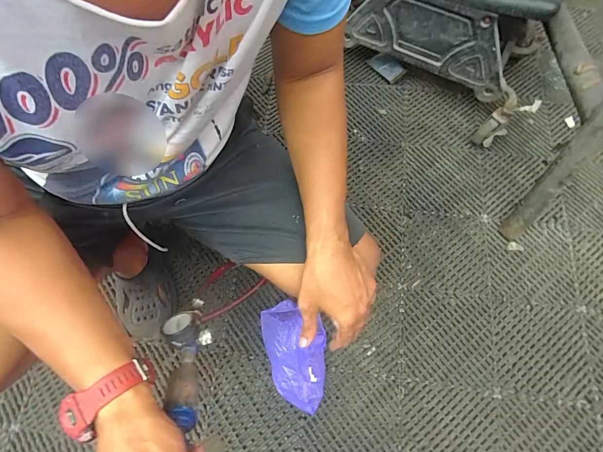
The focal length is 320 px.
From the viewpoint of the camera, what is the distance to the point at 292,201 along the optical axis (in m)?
0.49

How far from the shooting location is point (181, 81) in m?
0.28

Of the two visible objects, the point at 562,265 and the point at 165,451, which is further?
the point at 562,265

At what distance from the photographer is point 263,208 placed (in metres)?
0.48

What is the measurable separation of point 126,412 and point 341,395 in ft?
1.71

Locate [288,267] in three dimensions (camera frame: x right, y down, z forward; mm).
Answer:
(-20, 63, 480)

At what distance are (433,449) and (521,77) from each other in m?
1.05

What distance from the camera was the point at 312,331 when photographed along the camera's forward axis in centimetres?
44.6

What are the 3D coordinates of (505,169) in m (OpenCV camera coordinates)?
(0.549, -0.152, 0.882)

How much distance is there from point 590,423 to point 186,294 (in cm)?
90.2

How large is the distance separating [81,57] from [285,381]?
24.45 inches

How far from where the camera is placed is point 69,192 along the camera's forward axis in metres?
0.39

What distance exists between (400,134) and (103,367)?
878 millimetres

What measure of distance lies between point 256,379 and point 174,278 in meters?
0.31

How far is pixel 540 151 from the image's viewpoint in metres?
0.89

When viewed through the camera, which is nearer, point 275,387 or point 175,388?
point 175,388

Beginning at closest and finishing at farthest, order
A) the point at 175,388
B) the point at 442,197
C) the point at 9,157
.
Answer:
the point at 9,157
the point at 175,388
the point at 442,197

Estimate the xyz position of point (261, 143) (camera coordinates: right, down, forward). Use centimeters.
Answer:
(-6.4, -13.2, 51.6)

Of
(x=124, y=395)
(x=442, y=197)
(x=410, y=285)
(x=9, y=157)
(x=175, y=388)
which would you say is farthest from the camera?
(x=442, y=197)

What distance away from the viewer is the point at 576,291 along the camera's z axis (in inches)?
29.97

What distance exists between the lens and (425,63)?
2.790 feet

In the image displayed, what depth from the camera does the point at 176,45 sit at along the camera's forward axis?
0.25m

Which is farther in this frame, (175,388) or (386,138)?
(386,138)
